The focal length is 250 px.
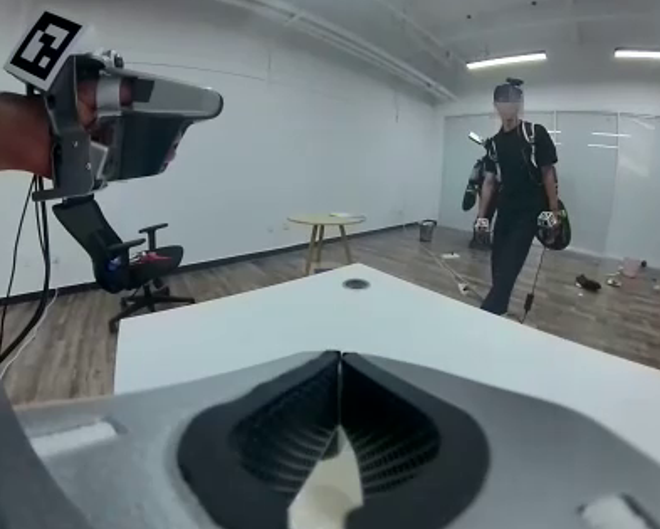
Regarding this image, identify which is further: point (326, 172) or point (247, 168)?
point (326, 172)

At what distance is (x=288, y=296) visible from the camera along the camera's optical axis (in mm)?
504

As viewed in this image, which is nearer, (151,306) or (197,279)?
(151,306)

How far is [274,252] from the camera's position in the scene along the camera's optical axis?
2979mm

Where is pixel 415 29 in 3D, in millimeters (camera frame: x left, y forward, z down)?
(-1247, 2724, -3443)

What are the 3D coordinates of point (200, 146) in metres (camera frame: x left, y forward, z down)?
(1.251, 2.141, -1.096)

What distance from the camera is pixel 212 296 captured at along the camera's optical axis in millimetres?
2012

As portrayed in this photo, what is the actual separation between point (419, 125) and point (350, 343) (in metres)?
4.685

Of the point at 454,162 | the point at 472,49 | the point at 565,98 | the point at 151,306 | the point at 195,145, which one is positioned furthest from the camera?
the point at 454,162

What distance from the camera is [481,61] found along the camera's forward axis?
8.304 feet

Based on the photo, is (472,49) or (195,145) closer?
(195,145)

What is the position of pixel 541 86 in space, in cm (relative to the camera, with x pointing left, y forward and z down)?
(-335.8, 269.8, -274.1)

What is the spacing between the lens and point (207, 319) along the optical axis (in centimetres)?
41.3

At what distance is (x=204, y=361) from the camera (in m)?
0.321

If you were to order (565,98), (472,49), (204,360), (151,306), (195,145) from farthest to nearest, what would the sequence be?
(472,49) > (565,98) > (195,145) > (151,306) > (204,360)

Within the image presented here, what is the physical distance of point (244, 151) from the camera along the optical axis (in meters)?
2.415

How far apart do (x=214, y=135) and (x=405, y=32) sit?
3.065 m

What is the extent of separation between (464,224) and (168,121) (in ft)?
16.482

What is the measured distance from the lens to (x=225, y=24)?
182.2cm

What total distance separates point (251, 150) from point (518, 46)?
443.6 centimetres

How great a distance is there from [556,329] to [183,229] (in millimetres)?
3242

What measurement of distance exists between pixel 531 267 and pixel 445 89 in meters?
3.183

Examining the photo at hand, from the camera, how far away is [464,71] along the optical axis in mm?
3552
